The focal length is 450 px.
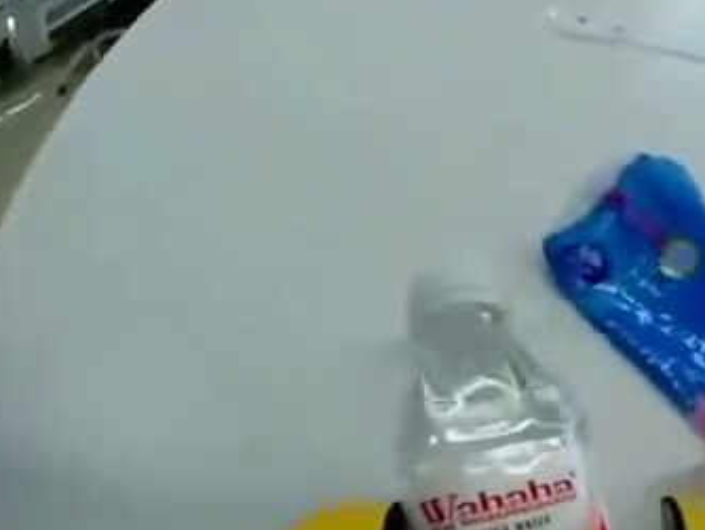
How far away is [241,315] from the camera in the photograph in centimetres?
19.0

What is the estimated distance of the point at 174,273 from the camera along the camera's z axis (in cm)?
21.0

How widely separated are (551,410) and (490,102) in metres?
0.204

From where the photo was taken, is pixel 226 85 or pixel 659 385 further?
pixel 226 85

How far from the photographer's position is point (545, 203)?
199 millimetres

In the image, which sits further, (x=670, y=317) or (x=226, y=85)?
(x=226, y=85)

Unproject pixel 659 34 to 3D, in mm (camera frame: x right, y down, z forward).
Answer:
(255, -227, 303)

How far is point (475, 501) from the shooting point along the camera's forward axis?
87 millimetres

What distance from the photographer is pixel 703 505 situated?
6.4 cm

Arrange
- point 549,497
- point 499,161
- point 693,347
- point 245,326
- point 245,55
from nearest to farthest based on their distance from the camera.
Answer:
point 549,497
point 693,347
point 245,326
point 499,161
point 245,55

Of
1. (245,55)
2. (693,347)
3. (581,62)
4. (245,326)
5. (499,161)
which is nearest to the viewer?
(693,347)

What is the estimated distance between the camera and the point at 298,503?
5.66 inches

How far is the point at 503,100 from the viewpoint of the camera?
24.9 cm

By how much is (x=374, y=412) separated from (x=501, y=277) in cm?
7.7

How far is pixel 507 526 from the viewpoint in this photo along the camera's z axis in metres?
0.082

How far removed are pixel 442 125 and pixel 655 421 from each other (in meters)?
0.186

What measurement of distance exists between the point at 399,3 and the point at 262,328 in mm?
306

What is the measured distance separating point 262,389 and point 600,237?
153mm

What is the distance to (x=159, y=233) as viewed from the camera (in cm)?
22.8

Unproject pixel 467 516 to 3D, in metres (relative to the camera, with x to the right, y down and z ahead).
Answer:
(0.022, 0.056, 0.086)

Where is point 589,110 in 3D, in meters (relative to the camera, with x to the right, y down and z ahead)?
(0.138, -0.100, 0.238)

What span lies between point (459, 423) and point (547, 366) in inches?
2.79
